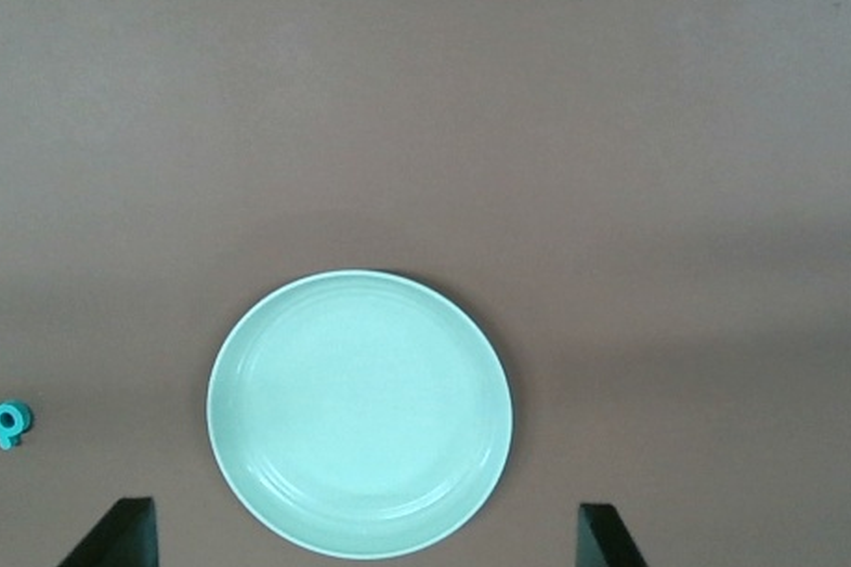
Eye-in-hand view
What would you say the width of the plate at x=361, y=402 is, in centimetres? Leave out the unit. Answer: 19.9
